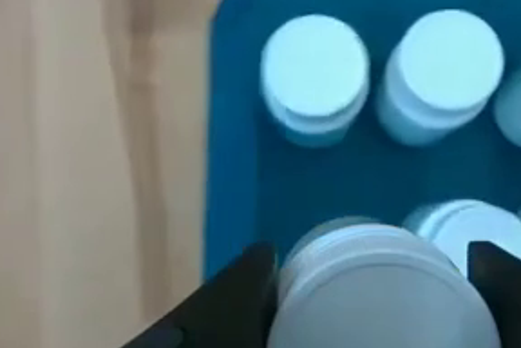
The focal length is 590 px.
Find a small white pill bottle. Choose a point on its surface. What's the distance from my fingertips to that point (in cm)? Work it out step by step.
Where the fingertips would meet: at (373, 268), depth ~ 11.0 cm
Small white pill bottle: at (317, 62), depth ~ 20.0 cm
Forward = object depth - fingertip depth = 20.0 - 11.0 = 9.0 cm
Right of the fingertips ~ -1.1 cm
Down from the fingertips ~ -5.4 cm
Distance = sqrt(forward**2 + right**2 + down**2) = sqrt(9.0**2 + (-1.1)**2 + (-5.4)**2) = 10.6 cm
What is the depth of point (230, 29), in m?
0.210
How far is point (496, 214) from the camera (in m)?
0.197
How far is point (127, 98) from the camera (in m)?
0.271
